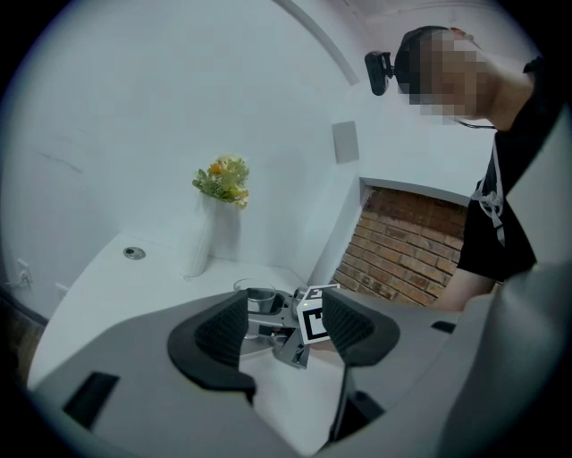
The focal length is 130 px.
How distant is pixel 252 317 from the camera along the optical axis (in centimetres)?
18.8

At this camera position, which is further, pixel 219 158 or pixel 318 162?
pixel 318 162

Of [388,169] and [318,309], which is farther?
[388,169]

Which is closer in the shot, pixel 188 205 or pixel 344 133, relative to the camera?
pixel 188 205

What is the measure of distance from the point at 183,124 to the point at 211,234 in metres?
0.370

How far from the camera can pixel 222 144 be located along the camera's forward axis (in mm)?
399

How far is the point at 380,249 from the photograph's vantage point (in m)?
0.639

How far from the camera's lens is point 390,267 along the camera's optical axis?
0.574 m

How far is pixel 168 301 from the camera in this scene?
21.8 centimetres

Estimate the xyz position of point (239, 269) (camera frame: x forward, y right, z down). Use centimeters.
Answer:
(52.0, -18.7, 17.0)

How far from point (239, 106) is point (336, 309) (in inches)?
24.31

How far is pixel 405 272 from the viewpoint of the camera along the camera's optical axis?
514 mm

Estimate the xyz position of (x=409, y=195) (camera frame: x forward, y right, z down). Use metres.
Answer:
(0.583, 0.687, -0.181)

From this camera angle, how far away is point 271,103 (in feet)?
1.440

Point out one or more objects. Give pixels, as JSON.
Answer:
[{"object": "cup", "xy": [261, 300]}]

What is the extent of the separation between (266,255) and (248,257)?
0.095 m

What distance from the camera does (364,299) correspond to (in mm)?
66

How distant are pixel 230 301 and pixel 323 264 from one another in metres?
0.710
